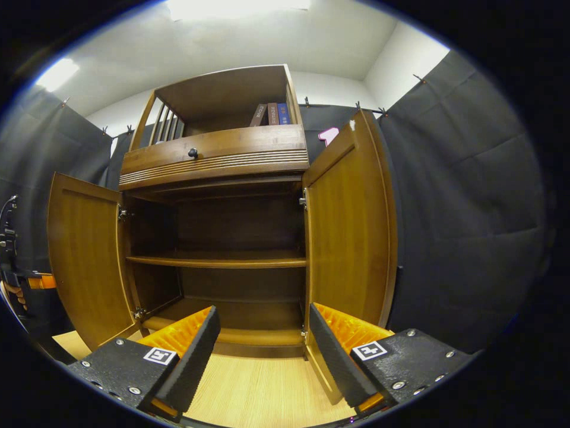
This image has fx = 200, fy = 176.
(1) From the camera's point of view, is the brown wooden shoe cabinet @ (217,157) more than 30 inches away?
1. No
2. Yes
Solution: 1
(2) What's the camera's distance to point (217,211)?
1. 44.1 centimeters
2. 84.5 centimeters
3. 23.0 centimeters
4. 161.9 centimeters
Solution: 2
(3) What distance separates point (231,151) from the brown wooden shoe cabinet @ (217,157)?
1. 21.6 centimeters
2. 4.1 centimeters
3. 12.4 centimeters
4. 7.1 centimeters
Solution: 2
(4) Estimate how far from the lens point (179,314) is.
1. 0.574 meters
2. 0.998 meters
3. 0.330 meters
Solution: 1
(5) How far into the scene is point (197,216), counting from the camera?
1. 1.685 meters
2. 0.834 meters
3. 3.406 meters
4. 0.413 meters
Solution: 2
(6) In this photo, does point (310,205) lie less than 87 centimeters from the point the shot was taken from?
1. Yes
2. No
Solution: 1
